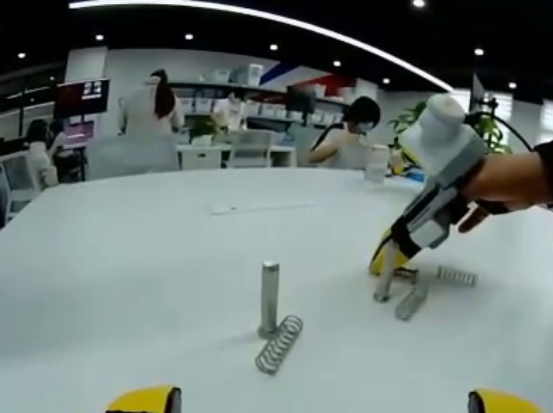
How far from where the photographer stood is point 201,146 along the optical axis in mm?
3295

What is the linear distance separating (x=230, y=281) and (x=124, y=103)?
242.7cm

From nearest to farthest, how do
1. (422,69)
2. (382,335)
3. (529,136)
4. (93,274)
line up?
(382,335) → (93,274) → (529,136) → (422,69)

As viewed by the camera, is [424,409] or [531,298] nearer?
[424,409]

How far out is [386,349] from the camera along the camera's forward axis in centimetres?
19.2

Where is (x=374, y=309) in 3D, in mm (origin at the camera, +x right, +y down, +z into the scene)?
(88, 93, 246)

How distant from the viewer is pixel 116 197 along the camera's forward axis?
64.9 cm

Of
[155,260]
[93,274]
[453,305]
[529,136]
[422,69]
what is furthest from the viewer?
[422,69]

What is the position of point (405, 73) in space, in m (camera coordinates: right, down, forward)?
(2.742, -3.155, 5.855)

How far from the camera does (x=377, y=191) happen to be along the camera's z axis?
35.50 inches

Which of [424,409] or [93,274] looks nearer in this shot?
[424,409]

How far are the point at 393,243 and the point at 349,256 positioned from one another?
3.48 inches

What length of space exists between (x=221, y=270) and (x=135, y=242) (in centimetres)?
15.6

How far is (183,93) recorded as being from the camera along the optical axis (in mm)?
5150

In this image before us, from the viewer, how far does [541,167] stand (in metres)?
0.201

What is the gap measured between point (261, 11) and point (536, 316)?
4.241m

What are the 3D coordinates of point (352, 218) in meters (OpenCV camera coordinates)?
(0.144, 0.022, 0.556)

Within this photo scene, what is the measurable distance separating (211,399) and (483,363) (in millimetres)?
201

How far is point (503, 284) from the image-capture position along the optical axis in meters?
0.295

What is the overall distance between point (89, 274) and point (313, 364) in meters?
0.263

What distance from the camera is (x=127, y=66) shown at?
15.311ft

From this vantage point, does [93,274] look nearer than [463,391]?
No

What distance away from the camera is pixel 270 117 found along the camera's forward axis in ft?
17.728
